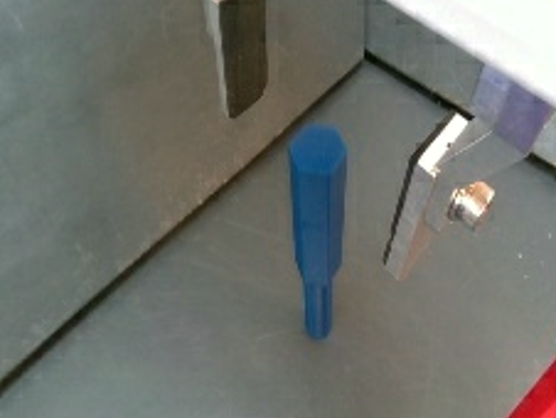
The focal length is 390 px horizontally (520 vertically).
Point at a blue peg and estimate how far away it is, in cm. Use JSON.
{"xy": [318, 153], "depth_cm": 14.5}
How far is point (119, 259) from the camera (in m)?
0.24
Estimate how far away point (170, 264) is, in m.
0.25
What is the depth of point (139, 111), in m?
0.24
